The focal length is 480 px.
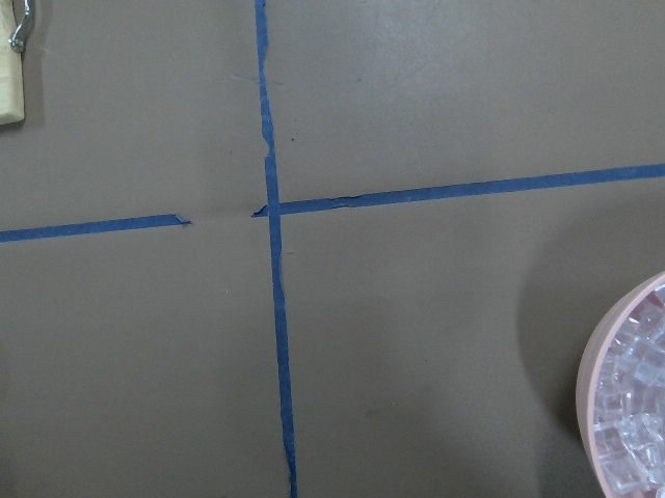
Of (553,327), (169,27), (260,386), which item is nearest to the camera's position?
(553,327)

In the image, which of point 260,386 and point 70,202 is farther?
point 70,202

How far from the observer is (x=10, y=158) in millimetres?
436

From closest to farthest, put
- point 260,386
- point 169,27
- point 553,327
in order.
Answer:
point 553,327
point 260,386
point 169,27

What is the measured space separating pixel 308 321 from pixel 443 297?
111mm

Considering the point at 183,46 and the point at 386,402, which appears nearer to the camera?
the point at 386,402

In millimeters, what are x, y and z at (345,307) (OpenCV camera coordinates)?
(10, 49, 393)

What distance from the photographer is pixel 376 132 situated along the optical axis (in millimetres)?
397

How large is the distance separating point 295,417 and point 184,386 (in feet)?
0.322

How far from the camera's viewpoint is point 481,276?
0.381m

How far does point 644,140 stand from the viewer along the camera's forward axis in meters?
0.372

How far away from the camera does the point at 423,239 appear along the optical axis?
0.388 meters

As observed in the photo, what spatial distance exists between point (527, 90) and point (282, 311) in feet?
0.878

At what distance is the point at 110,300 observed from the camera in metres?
0.417

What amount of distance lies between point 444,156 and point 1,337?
0.418m

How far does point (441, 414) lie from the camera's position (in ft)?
1.245

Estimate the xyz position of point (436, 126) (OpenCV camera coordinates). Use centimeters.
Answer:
(8.4, -9.9, 39.2)

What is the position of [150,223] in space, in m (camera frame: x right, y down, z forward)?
(-0.159, -0.021, 0.416)

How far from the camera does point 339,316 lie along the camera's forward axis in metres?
0.393

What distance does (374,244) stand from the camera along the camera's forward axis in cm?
39.3

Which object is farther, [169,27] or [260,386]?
[169,27]

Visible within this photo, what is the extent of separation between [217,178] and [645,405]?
1.175 ft

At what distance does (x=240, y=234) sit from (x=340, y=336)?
120 mm
